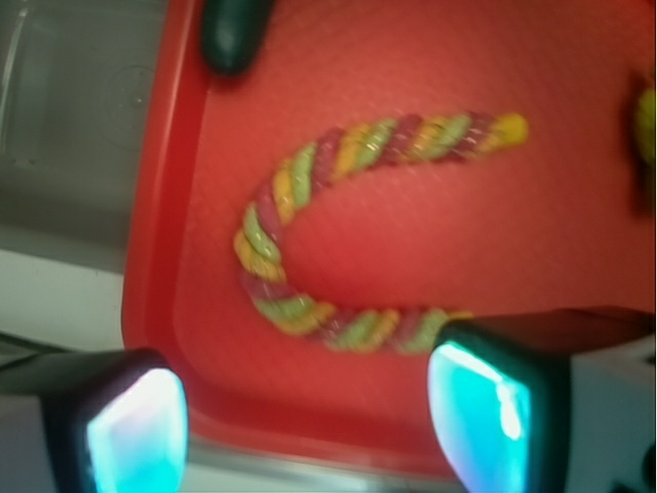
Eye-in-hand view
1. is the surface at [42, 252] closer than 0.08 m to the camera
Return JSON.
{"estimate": false}
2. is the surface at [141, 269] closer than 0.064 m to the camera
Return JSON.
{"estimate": false}
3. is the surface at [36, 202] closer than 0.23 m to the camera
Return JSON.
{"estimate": true}
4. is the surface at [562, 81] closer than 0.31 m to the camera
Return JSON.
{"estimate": true}
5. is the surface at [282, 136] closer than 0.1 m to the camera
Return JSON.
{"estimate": false}
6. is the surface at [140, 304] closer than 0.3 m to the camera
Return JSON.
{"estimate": true}
